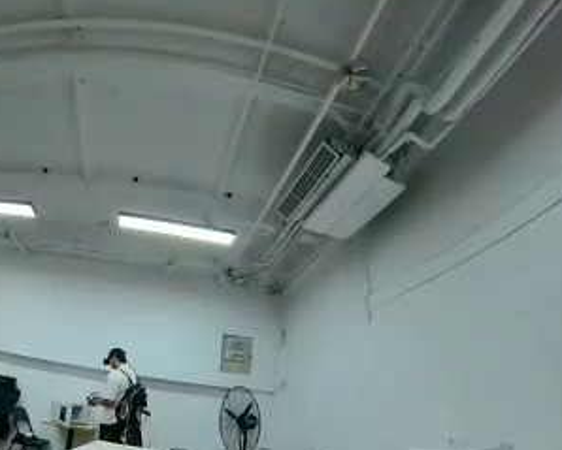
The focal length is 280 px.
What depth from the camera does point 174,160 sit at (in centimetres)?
296.6

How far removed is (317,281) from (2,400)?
4.624 meters

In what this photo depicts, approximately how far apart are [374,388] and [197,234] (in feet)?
7.653

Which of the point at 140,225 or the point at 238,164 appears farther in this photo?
the point at 238,164

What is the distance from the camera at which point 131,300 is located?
11.856 feet

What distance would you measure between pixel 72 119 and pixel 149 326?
2.890m

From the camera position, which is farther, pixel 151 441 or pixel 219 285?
pixel 219 285

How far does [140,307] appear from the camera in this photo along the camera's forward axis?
362.7 centimetres

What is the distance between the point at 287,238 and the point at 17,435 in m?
4.350

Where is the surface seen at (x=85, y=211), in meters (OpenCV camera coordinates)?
(-2.476, -0.308, 3.172)

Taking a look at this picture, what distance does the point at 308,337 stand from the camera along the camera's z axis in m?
3.742

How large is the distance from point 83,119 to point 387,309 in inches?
132.63

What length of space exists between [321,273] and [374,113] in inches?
83.87

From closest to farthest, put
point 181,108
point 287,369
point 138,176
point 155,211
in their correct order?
point 181,108 < point 138,176 < point 155,211 < point 287,369

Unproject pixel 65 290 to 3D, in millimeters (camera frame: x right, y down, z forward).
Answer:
(-3063, 827, 3199)

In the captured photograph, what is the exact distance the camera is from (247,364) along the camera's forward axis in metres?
3.968

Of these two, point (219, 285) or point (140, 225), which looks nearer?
point (140, 225)

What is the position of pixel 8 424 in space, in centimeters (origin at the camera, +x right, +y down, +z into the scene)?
(-324.7, 239.9, 177.7)

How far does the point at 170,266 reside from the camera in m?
3.748

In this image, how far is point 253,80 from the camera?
222.9cm

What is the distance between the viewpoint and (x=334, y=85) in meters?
1.920

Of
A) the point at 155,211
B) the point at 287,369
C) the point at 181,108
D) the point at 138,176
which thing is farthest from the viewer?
the point at 287,369

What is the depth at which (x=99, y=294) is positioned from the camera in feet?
11.223
